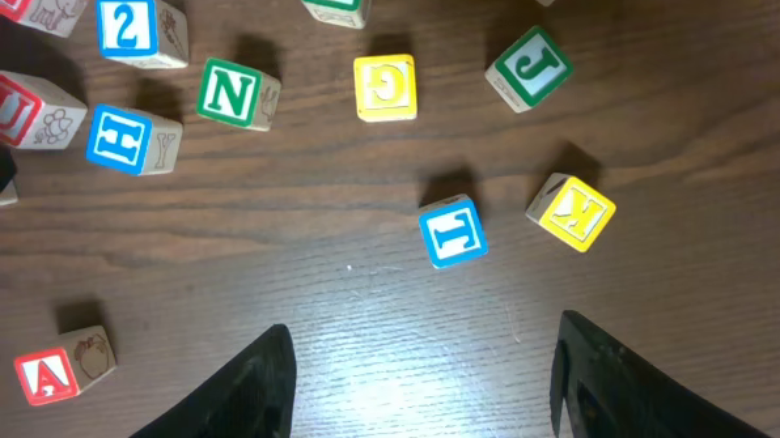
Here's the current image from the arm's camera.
Query: In the picture, is moving to the block near column 530, row 69 from the centre a move away from or towards the left edge?
Result: away from
Query: Sweeping your gaze from the left side of the picture, which of the yellow cube near column 385, row 72 or the block near column 530, row 69 would you notice later?
Result: the block
Query: After rotating the image 180 degrees, would the blue-faced cube near column 449, row 221 be shown lower than the block near column 530, row 69?
Result: no
